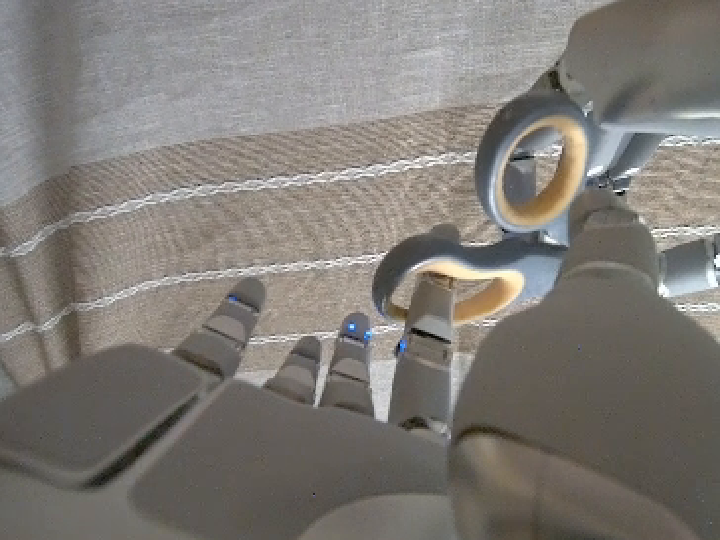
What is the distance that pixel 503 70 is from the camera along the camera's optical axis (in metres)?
0.48

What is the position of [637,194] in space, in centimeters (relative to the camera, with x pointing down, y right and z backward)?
(-8.7, 34.6, -51.0)

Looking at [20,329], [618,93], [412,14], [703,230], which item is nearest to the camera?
[618,93]

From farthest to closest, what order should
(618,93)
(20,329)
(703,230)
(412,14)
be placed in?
(20,329) > (703,230) > (412,14) > (618,93)

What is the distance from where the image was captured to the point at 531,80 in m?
0.48

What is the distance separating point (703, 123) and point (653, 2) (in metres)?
0.04

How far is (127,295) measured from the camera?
0.65 m

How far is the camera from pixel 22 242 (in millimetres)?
642

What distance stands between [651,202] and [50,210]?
75.4 centimetres

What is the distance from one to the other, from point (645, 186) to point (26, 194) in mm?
764

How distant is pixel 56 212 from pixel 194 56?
0.885 feet

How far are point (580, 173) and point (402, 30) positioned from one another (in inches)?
15.03

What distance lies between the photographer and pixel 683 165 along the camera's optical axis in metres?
0.49

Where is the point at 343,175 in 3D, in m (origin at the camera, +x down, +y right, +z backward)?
(-0.105, -0.016, -0.553)

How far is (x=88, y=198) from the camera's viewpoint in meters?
0.59

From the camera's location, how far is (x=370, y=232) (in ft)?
1.90

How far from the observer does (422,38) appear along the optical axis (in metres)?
0.48

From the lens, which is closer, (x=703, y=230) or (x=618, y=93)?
(x=618, y=93)

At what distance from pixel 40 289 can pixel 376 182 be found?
1.596 feet

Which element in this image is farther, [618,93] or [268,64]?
[268,64]

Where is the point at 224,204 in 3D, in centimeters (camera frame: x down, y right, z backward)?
(-7.3, -16.3, -58.4)

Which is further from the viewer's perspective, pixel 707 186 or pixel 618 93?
pixel 707 186

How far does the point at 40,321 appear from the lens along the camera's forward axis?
0.70 metres
